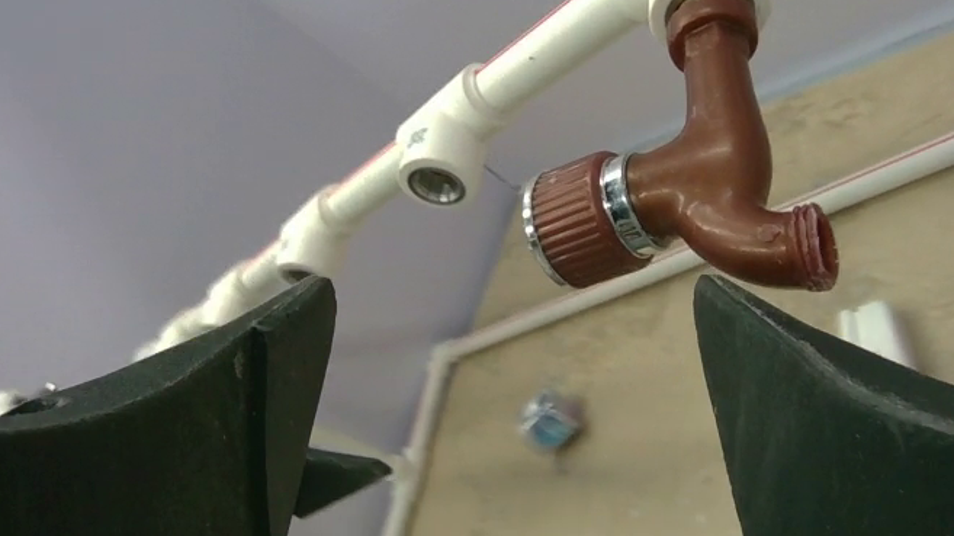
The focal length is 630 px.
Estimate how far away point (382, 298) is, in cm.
93.7
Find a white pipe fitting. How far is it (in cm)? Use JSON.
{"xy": [443, 134], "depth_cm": 28.7}
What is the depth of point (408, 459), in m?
0.85
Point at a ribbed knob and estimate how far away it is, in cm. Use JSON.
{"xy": [584, 256], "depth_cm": 17.3}
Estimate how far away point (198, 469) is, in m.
0.09
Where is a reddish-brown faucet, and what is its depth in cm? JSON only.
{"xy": [691, 185], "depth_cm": 15.8}
